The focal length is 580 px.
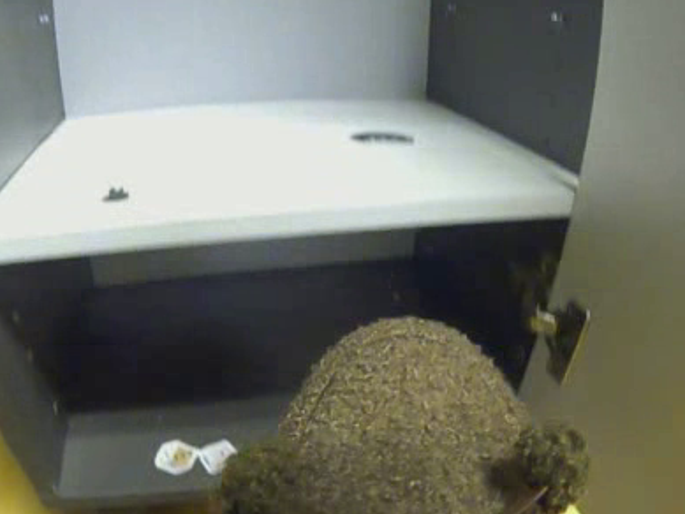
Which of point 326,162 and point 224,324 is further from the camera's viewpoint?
point 224,324

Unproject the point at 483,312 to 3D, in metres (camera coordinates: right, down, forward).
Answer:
(0.116, 0.051, 0.462)

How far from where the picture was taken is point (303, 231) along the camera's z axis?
270mm

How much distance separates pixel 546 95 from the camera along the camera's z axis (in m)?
0.35

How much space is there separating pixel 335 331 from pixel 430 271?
13.8cm

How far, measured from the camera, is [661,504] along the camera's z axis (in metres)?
0.25

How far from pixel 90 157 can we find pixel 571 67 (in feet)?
1.02

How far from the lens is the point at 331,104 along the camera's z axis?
50.3cm

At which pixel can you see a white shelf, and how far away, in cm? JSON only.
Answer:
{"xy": [261, 169], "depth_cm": 32.0}

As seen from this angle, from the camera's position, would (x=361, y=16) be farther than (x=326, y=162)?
Yes

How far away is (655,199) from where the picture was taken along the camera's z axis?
0.25 m

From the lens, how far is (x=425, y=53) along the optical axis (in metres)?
0.52

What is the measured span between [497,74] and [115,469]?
42.1 cm

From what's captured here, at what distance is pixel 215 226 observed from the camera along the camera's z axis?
0.847ft

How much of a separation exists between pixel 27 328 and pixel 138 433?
11.9 centimetres

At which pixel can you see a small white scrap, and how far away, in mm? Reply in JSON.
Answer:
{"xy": [187, 456], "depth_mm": 351}

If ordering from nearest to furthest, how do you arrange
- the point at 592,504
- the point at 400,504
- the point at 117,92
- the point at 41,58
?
the point at 400,504, the point at 592,504, the point at 41,58, the point at 117,92

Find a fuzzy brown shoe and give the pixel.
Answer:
(402, 469)

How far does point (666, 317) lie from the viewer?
25.2 cm

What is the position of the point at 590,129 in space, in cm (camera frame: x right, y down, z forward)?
(13.8, -8.2, 29.2)
